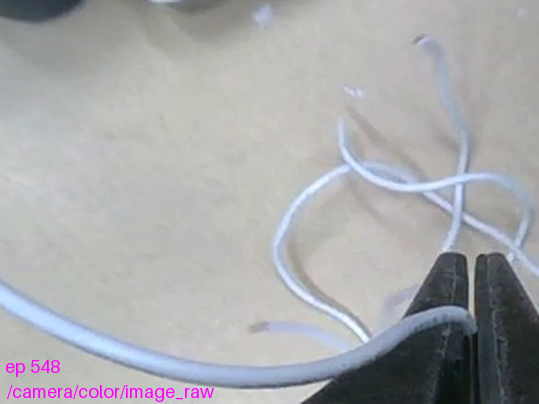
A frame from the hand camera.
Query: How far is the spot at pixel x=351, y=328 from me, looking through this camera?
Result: 26.5 cm
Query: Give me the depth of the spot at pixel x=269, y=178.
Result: 26.5 cm
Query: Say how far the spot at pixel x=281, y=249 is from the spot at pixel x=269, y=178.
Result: 2.3 cm
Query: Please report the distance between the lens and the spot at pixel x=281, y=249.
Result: 26.6 cm
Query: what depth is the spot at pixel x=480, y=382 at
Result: 8.9 cm
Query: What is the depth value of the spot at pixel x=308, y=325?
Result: 26.7 cm
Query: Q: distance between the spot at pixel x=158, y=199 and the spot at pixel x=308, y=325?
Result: 6.2 cm
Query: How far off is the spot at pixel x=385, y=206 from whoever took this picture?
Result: 25.9 cm
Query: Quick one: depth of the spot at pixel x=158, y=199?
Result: 27.3 cm
